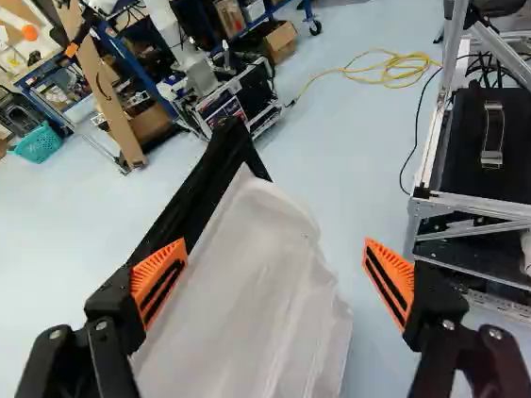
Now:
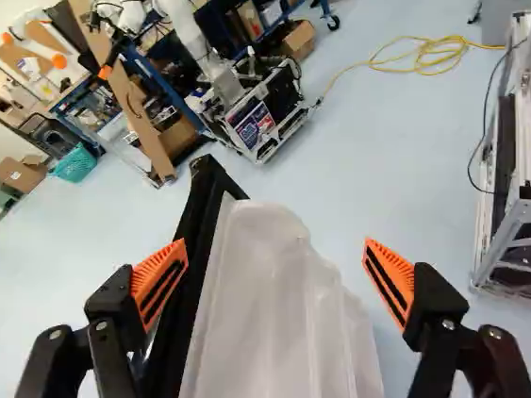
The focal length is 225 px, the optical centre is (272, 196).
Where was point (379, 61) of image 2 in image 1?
[352, 70]
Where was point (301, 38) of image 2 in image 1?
[282, 38]
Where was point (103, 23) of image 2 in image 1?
out of view
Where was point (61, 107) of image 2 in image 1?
[28, 82]
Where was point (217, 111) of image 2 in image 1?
[189, 101]
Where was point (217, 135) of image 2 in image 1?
[190, 125]
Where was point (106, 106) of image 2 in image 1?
[77, 84]
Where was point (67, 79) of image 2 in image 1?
[37, 53]
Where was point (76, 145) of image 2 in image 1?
[41, 123]
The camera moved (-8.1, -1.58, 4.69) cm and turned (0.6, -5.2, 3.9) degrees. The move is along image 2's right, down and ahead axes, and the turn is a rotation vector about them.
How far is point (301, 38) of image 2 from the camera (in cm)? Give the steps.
In image 1: (282, 38)
Lens distortion: small
With the camera's turn undone = (282, 38) rotated by (-0.6, 5.2, -3.9) degrees = (292, 40)
Parallax in x = 292 − 301 = -9 px, too small to triangulate
Depth ≈ 212.0 cm
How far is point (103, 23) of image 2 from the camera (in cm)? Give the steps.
In image 1: out of view, so can't triangulate
Depth ≈ 106.1 cm
